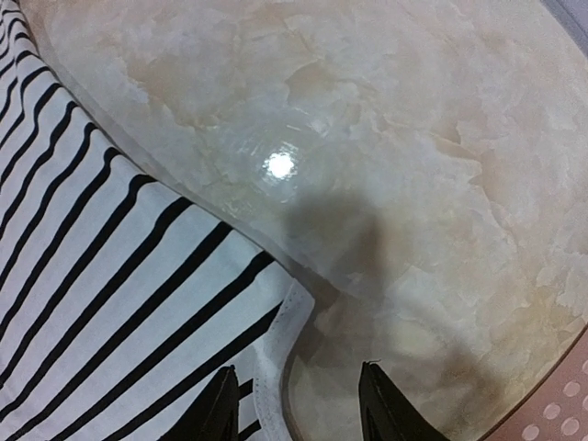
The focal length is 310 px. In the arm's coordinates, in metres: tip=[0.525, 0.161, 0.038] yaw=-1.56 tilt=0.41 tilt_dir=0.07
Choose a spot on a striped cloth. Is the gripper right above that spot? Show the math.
Striped cloth: at (133, 294)
Where the gripper would land: (300, 347)
Offset right in the picture ≈ -0.072 m
Offset up in the picture ≈ 0.021 m
Picture right, in the arm's axes = (cos(yaw), sin(yaw)) = (cos(-1.56), sin(-1.56)) = (0.011, -1.000)
Picture up, in the arm's axes = (-sin(yaw), cos(yaw)) = (1.000, 0.011)
Move = offset right · picture right + offset up · picture up = -0.072 · (0.011, -1.000) + 0.021 · (1.000, 0.011) = (0.020, 0.072) m
New position = tip + move = (0.525, 0.161) + (0.020, 0.072) = (0.545, 0.233) m
Length of the move = √(0.020² + 0.072²) = 0.075 m
Lined up (within 0.02 m)? 0.075 ≥ 0.02, so no
